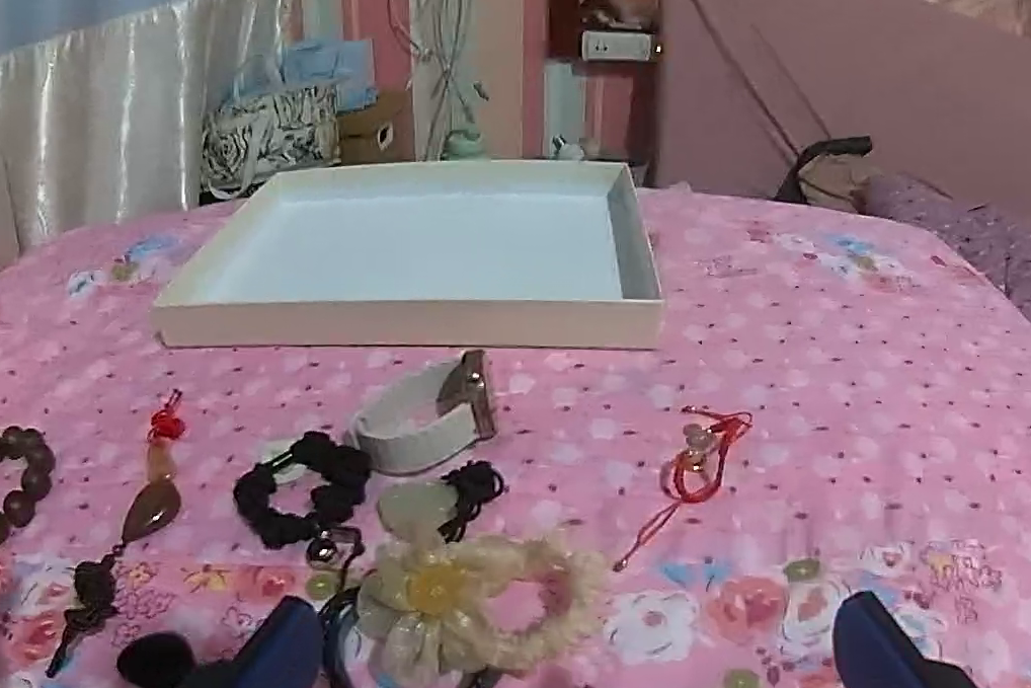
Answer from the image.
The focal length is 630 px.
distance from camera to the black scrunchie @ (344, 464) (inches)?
10.8 inches

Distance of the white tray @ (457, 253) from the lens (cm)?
45.6 centimetres

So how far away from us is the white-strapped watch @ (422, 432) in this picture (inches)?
10.8 inches

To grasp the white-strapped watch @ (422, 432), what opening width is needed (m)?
0.065 metres

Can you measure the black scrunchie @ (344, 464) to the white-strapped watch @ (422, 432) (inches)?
1.6 inches

